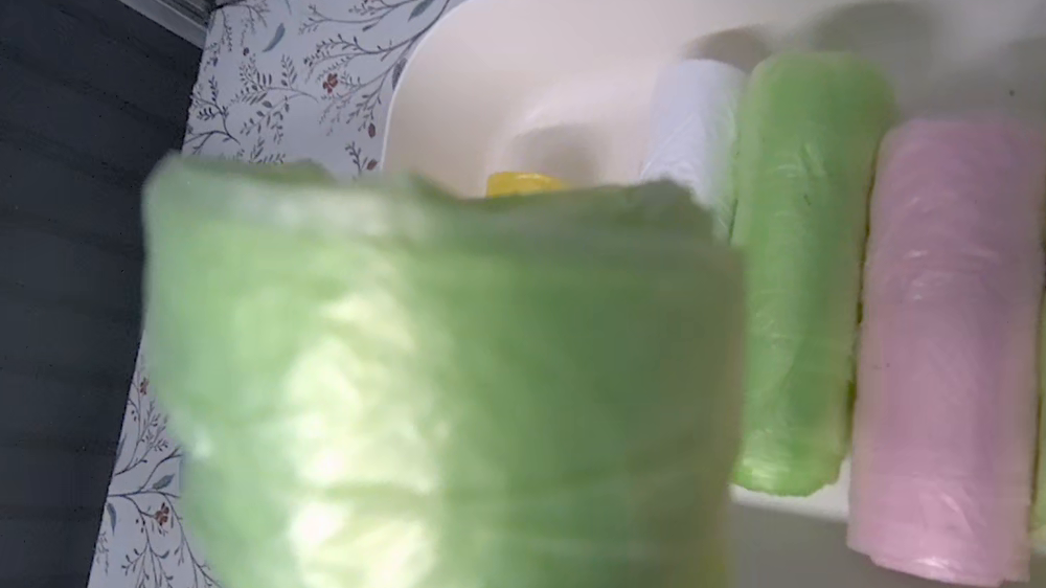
To be placed on the pink roll near [953, 239], does the light green roll near [821, 98] have to go down or up in the frame?
A: down B: up
-> A: down
Should the light green roll near [821, 98] go left or right if it is to be horizontally centred in this photo?
A: left B: right
-> A: left
